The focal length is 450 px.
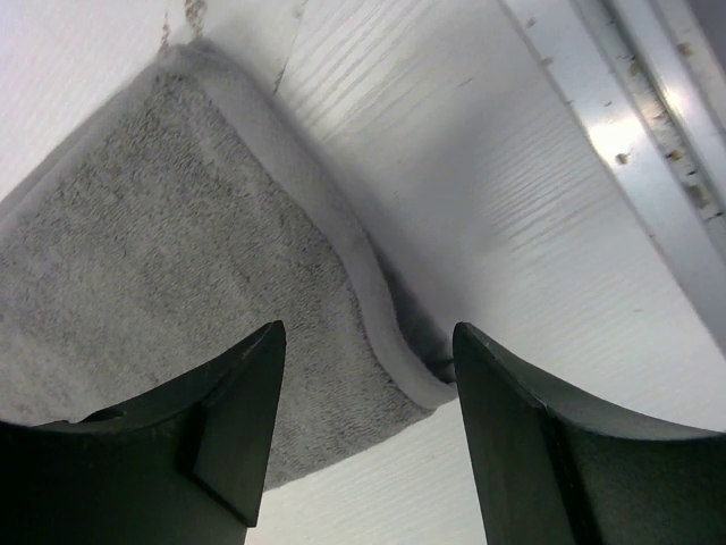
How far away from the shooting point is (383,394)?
0.207 meters

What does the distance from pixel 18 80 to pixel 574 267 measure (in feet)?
0.726

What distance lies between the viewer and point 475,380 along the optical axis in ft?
0.384

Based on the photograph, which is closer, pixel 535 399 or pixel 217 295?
pixel 535 399

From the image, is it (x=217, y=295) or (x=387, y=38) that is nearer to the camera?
(x=387, y=38)

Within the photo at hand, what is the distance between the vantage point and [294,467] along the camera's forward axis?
235 mm

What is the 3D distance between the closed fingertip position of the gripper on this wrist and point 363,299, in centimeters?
3.9

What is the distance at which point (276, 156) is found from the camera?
165mm

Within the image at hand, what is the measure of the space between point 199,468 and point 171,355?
0.152 m

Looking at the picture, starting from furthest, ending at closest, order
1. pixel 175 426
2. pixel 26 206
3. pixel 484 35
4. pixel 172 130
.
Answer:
pixel 26 206
pixel 172 130
pixel 484 35
pixel 175 426

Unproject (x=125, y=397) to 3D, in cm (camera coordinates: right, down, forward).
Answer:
(-12.8, 6.1, 22.9)

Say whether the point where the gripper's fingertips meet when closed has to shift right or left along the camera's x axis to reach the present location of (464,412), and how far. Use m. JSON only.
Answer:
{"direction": "right", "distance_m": 0.029}

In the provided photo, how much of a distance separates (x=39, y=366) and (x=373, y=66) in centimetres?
22.3

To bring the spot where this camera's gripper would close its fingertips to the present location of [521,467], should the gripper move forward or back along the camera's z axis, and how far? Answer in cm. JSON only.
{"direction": "back", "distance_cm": 6.7}

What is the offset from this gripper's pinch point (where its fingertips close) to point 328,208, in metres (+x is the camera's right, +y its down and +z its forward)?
(-0.015, -0.045, 0.022)

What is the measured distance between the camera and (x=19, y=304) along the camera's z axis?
21.2 cm

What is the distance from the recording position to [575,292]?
174 mm

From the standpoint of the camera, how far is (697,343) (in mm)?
177

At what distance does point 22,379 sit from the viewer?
0.766 ft

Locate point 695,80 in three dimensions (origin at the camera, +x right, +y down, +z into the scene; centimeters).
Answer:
(10.4, -6.4, 14.1)

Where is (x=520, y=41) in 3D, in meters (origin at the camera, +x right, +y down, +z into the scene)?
(0.047, -0.075, 0.140)

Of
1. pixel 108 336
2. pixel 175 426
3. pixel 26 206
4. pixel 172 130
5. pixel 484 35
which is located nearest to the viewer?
pixel 175 426

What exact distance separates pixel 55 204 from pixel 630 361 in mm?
250

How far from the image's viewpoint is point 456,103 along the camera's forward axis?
0.493 feet

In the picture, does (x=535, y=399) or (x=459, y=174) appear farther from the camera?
(x=459, y=174)

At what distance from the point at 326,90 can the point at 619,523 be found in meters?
0.146

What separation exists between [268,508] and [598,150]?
243 millimetres
